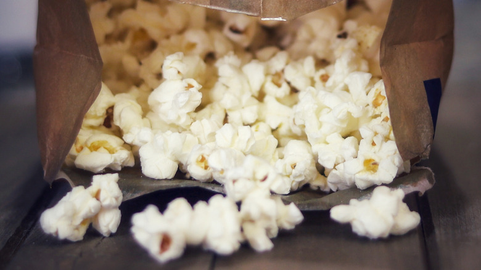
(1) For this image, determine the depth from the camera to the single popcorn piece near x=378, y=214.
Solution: 24.7 cm
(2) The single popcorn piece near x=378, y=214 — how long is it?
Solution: 3.0 cm
